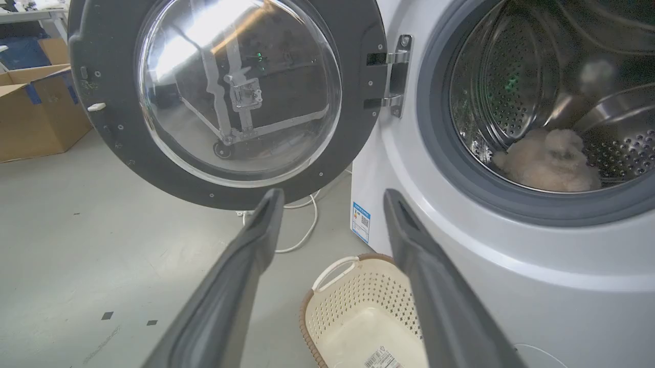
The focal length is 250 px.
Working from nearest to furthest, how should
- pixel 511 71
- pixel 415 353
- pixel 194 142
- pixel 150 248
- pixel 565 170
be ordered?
pixel 194 142
pixel 565 170
pixel 415 353
pixel 511 71
pixel 150 248

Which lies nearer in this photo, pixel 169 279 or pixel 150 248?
pixel 169 279

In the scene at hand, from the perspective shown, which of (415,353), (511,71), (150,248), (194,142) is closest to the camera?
(194,142)

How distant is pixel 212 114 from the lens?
34.4 cm

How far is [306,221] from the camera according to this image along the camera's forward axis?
0.847 metres

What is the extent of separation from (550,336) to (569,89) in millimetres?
519

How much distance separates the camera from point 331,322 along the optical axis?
0.536 metres

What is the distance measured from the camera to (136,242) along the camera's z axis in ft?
2.564

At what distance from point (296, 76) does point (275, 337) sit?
53.1 cm

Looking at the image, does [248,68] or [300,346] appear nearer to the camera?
[248,68]

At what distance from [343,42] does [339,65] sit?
0.033 meters

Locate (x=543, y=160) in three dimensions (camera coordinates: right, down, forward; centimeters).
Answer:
(39.6, -3.9, 44.0)

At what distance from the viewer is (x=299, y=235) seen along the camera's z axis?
794 millimetres

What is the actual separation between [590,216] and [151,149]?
61.4cm

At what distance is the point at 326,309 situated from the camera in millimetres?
510

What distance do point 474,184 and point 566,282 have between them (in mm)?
179

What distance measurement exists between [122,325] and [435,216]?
0.741 metres

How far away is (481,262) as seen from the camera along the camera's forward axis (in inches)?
16.43

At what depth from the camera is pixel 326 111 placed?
0.359 meters

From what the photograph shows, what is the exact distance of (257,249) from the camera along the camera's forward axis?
0.082 metres

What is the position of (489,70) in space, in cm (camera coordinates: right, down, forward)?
(43.6, -29.8, 64.9)

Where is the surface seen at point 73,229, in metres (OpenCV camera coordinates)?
(-0.875, 0.165, 0.828)

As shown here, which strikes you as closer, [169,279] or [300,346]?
[300,346]
